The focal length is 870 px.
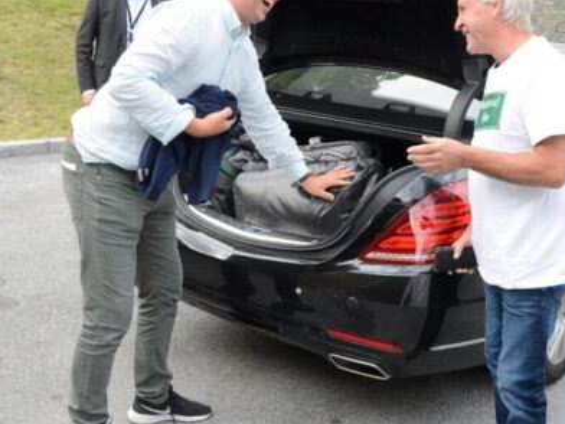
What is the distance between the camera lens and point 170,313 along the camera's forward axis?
347 cm

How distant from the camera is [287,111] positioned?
4776 mm

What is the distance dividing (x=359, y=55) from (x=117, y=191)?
1962mm

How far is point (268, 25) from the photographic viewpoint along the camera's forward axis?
182 inches

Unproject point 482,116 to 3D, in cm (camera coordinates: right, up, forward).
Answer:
(63, 30, 270)

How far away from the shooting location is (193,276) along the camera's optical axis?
12.7 feet

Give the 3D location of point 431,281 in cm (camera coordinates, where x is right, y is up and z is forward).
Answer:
(57, -27, 330)

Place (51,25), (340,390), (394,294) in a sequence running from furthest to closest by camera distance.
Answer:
(51,25) > (340,390) > (394,294)

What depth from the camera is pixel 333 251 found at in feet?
11.3

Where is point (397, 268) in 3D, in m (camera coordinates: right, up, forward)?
(0.44, -0.22, 3.31)

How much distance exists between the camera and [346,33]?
442 cm

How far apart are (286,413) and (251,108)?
1.29 metres

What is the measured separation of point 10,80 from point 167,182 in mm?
8618

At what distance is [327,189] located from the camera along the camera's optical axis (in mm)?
3741

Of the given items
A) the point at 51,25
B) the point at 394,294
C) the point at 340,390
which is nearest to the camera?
the point at 394,294

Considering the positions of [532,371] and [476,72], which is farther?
[476,72]

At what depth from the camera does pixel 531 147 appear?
102 inches

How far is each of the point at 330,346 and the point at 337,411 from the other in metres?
0.44

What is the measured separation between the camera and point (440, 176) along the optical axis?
3437mm

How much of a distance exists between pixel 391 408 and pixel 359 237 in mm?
879

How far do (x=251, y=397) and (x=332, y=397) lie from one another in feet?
1.18

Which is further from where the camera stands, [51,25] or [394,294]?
[51,25]

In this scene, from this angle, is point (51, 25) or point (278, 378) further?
point (51, 25)
